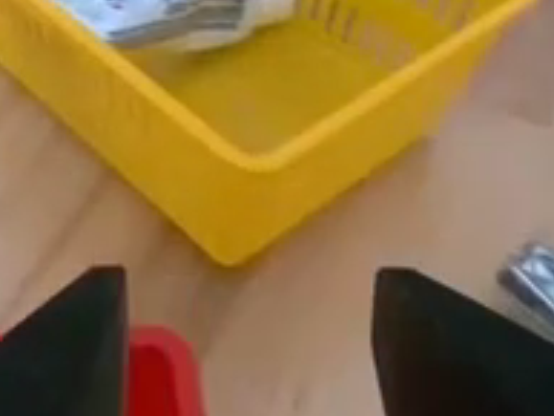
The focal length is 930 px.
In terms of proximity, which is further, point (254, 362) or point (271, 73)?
point (271, 73)

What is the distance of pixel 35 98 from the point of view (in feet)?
0.914

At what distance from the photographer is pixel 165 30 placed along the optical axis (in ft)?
0.853

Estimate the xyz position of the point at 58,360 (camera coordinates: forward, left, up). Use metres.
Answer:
(0.080, 0.019, -0.013)

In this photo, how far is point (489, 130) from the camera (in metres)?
0.295

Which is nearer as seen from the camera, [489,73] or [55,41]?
[55,41]

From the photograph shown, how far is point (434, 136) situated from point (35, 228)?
12.4 cm

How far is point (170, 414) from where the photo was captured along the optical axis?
0.160 m

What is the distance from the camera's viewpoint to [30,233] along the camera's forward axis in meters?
0.246

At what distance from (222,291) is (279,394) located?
0.032 meters

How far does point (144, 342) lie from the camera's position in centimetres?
16.2

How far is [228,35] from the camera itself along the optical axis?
28.8 centimetres

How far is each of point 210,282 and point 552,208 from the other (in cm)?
10.3

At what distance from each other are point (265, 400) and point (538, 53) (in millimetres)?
167

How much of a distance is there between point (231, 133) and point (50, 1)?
0.074m

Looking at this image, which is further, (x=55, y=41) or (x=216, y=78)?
(x=216, y=78)

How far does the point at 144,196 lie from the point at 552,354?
185 millimetres

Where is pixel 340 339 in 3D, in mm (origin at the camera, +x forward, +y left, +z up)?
(237, -15, -33)

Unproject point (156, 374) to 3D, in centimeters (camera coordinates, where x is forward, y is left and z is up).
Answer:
(16.4, 2.2, -2.9)

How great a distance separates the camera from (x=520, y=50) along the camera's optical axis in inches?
12.73

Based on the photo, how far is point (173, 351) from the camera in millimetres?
162
